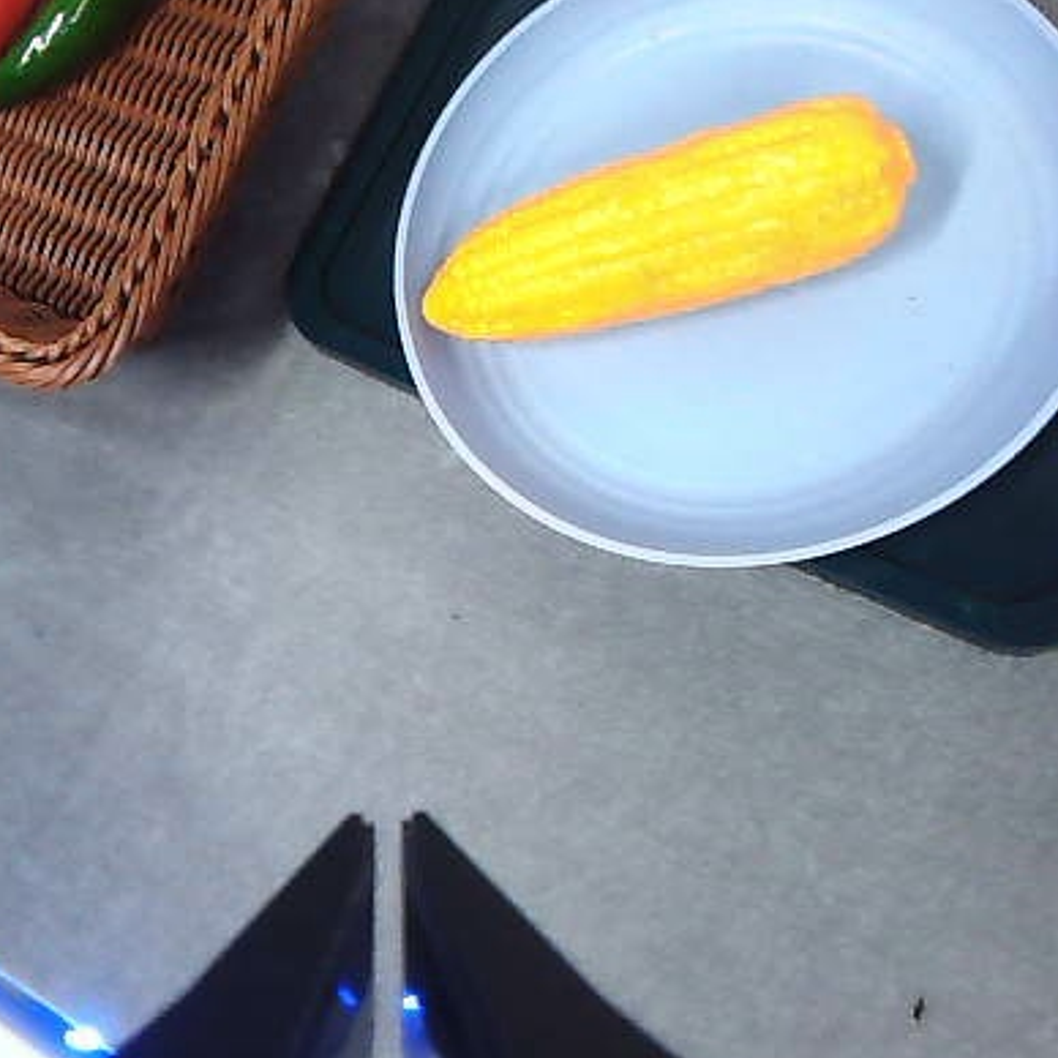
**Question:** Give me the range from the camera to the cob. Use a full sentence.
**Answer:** In camera coordinates, the cob has a depth of 0.335 metres.

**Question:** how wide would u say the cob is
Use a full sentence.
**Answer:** The real width of the cob is roughly 0.044 metres.

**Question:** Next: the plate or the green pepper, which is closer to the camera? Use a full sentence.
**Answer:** In the depth comparison of the plate and the green pepper, the closer one is the plate.

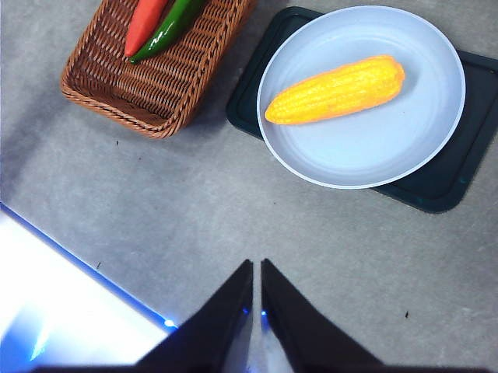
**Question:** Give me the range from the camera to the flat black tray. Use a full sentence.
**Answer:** In camera coordinates, the flat black tray has a depth of 0.330 metres.

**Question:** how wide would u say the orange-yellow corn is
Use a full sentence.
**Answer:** The real width of the orange-yellow corn is roughly 0.044 metres.

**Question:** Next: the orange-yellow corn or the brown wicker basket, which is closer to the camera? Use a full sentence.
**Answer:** In the depth comparison of the orange-yellow corn and the brown wicker basket, the closer one is the orange-yellow corn.

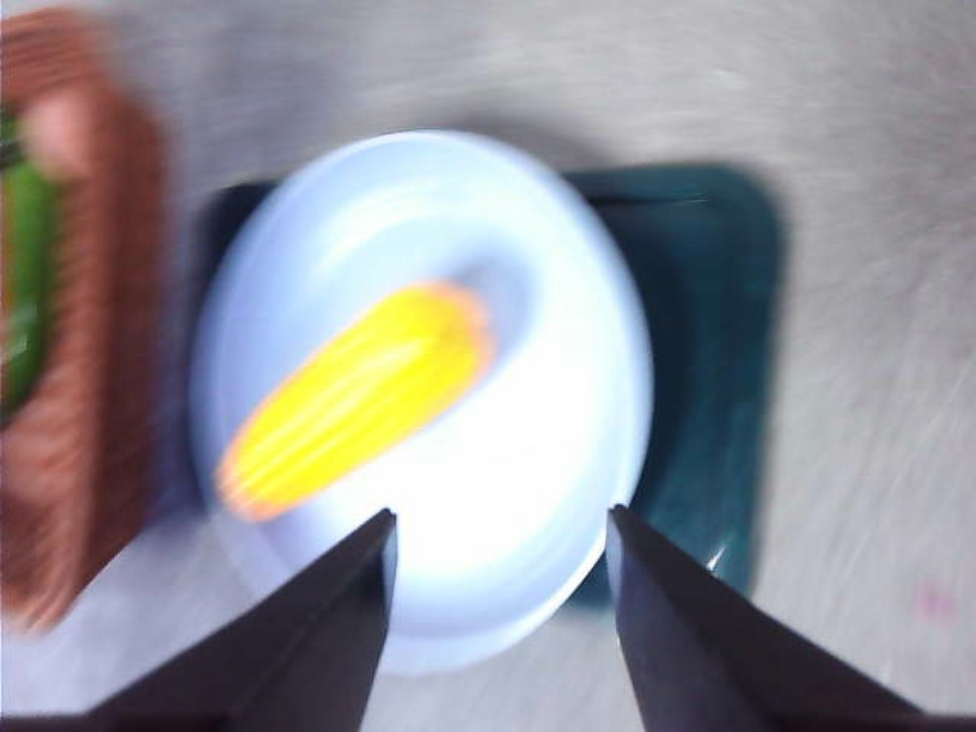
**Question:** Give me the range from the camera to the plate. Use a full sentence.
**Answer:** In camera coordinates, the plate has a depth of 0.244 metres.

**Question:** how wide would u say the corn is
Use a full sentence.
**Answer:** The real width of the corn is roughly 0.044 metres.

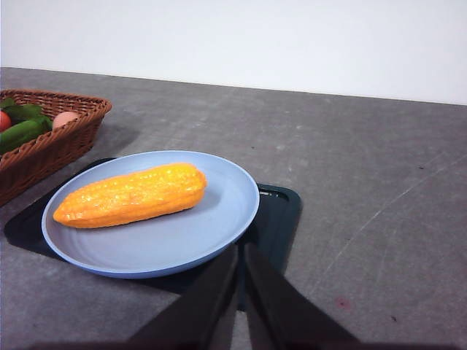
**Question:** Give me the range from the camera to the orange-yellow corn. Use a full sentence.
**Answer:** In camera coordinates, the orange-yellow corn has a depth of 0.300 metres.

